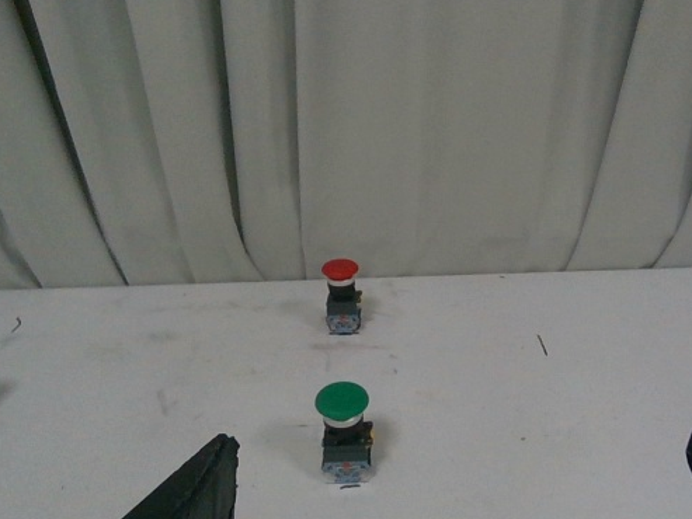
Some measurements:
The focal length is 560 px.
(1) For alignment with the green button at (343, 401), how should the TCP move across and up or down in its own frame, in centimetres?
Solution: 4.8 centimeters to the left and 18.7 centimeters down
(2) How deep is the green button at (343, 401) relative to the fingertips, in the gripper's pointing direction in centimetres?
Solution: 23.8 centimeters
